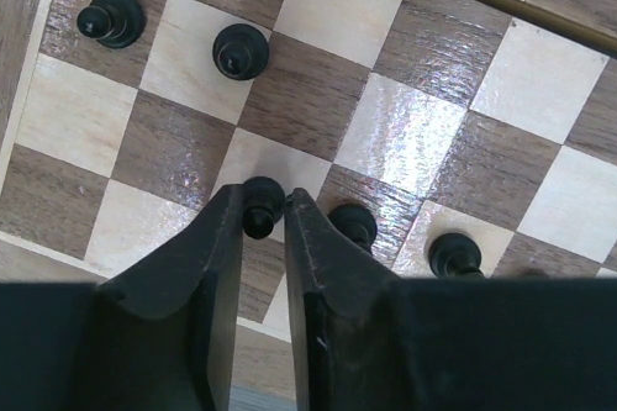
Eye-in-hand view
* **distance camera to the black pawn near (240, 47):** 14 cm
